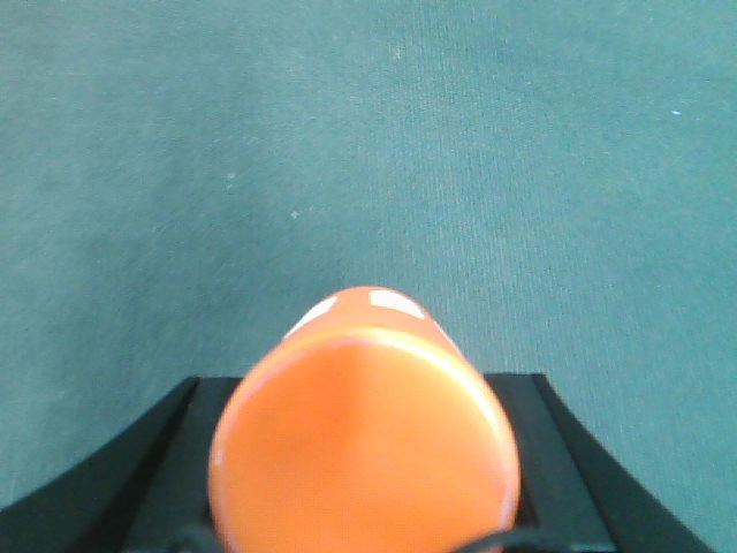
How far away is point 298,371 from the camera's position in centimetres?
8.2

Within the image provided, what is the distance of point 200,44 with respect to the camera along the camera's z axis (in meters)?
0.32

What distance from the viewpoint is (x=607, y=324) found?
0.27m

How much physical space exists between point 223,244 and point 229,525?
218 millimetres

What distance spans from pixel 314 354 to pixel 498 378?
3.7cm

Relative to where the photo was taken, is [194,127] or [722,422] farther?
[194,127]

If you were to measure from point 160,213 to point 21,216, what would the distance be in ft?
0.23

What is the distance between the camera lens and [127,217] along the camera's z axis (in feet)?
0.95

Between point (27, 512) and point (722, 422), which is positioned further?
point (722, 422)

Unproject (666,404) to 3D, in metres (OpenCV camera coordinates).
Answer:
(0.139, 0.069, 0.256)

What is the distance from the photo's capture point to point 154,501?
7.8cm

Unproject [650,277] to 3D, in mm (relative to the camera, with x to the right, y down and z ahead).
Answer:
(140, 12, 272)

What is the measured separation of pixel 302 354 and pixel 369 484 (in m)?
0.02

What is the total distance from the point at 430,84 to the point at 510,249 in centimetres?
9.9

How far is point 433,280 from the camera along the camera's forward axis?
0.28m

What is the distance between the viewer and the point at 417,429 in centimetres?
8.1

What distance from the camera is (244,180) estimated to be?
0.29 meters

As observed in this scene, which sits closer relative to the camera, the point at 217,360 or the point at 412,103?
the point at 217,360

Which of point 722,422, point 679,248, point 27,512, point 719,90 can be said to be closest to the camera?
point 27,512

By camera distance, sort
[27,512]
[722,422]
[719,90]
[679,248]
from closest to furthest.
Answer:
[27,512] < [722,422] < [679,248] < [719,90]

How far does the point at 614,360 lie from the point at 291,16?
245 mm

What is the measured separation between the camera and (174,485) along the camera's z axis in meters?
0.08

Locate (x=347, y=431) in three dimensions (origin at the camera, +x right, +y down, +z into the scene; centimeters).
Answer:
(-0.1, 2.6, 8.1)
